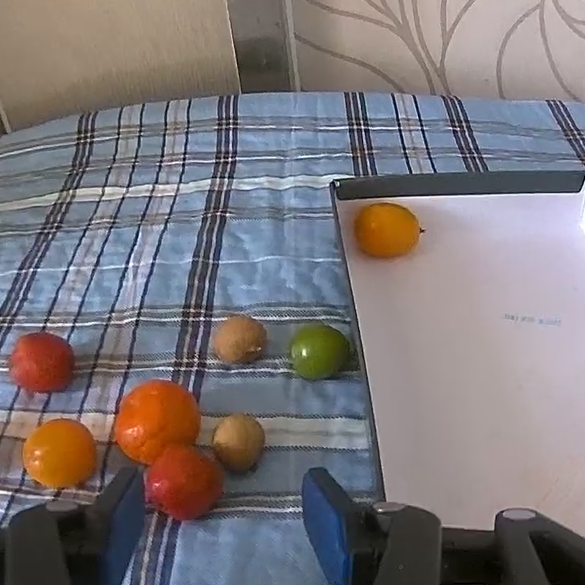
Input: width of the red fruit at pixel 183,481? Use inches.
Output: 1.2 in.
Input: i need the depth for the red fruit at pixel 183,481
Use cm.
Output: 22.9 cm.
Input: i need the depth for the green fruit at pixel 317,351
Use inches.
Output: 10.9 in.
